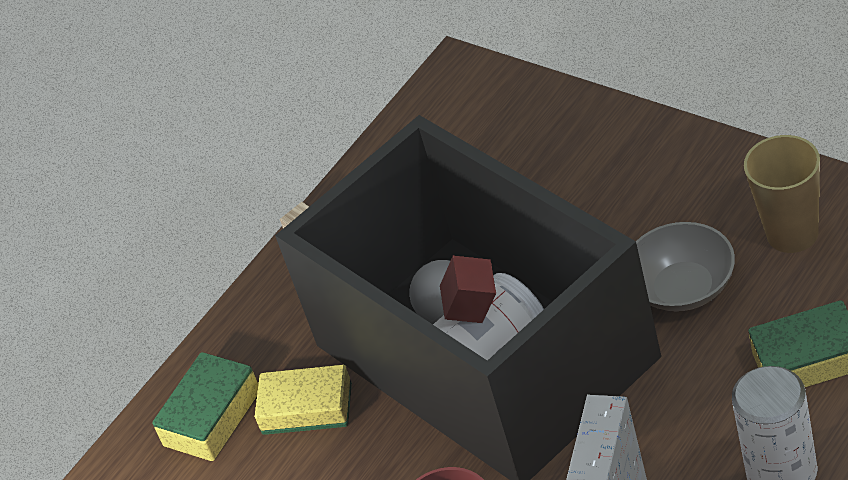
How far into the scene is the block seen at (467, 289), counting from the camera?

Approx. 2.30 meters.

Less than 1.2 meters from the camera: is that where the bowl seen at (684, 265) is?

No.

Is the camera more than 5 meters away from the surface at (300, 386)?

No.

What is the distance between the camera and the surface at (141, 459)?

Approx. 2.43 meters.

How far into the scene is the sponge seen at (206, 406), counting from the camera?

Approx. 2.40 meters.

